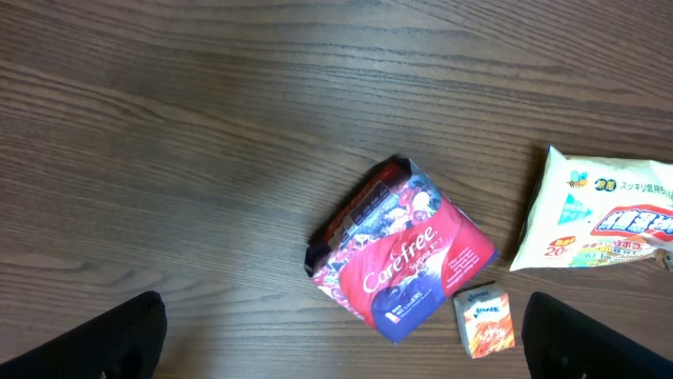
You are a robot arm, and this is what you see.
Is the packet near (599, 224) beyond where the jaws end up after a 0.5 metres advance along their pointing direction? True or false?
false
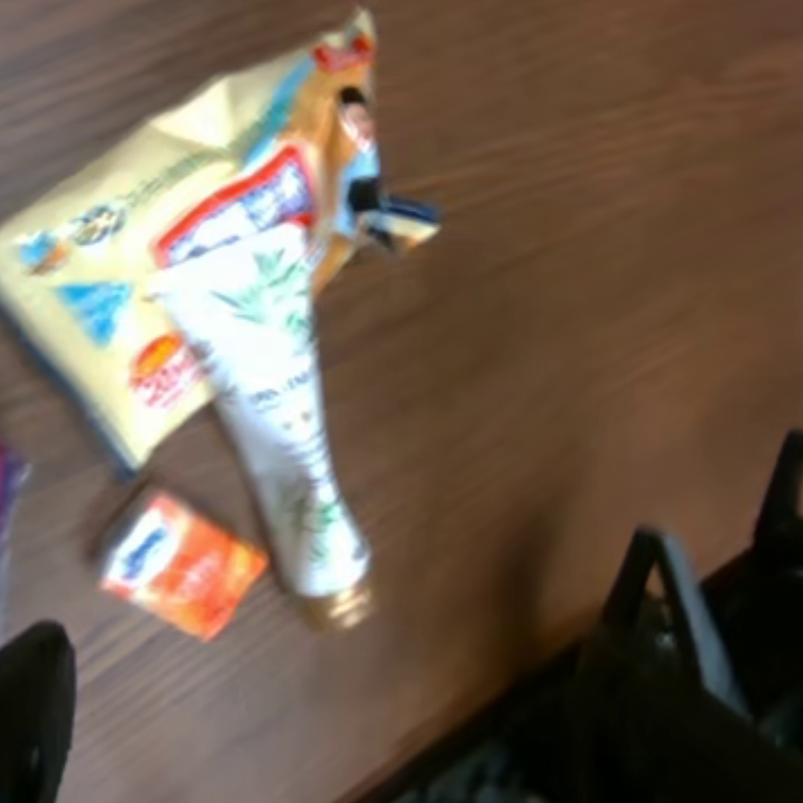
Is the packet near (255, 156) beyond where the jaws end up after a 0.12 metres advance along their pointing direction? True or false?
true
